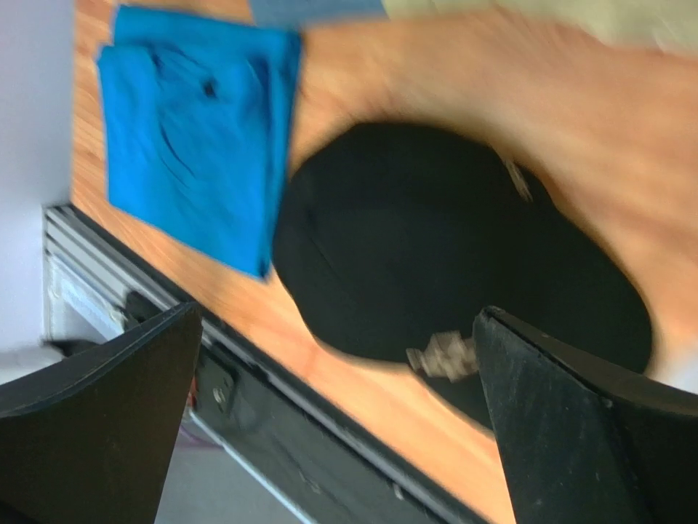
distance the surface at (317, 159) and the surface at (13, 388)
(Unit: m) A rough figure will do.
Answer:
Looks like 0.23 meters.
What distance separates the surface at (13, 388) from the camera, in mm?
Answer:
Around 82 millimeters.
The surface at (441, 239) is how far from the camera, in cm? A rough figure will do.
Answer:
I'd estimate 25 centimeters.
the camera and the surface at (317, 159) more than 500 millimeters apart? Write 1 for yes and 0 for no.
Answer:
0
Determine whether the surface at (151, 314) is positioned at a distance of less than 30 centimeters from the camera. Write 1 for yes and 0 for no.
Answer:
0
